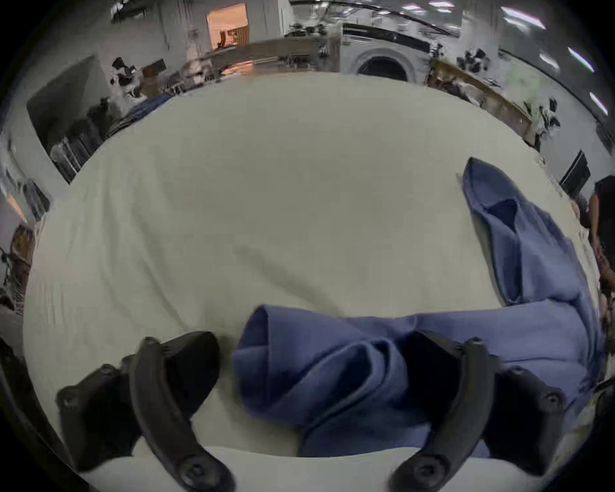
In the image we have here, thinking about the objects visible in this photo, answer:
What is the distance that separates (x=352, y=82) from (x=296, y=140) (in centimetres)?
38.2

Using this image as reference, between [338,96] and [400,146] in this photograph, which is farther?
[338,96]

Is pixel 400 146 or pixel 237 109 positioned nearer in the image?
pixel 400 146

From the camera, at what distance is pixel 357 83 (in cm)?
35.8

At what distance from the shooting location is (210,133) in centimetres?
21.1

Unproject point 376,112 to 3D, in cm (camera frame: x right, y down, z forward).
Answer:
(11.0, -21.6, 23.8)

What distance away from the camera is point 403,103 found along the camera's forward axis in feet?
0.924

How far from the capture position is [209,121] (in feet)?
0.780

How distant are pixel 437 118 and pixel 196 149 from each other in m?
0.429

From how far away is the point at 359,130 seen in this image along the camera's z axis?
19.9 centimetres

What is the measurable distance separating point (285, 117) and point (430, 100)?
0.455 meters

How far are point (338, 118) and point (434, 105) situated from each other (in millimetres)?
356

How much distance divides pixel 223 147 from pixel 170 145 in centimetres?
11.4

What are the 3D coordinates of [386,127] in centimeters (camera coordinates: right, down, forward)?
(10.8, -16.3, 20.8)

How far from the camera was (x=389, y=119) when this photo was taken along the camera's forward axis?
0.734ft

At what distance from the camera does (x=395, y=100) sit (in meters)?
0.288

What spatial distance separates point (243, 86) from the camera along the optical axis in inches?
14.65

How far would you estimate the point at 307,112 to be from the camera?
0.757ft

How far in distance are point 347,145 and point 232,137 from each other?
14.2 cm

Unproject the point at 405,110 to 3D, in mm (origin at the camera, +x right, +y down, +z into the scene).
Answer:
(185, -256, 259)
